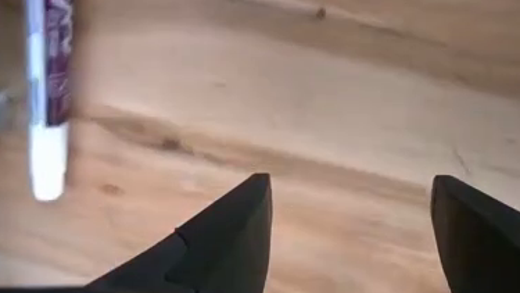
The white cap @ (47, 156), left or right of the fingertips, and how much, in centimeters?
9.2 centimeters left.
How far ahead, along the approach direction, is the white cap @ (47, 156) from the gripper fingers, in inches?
Approx. 1.0 inches.
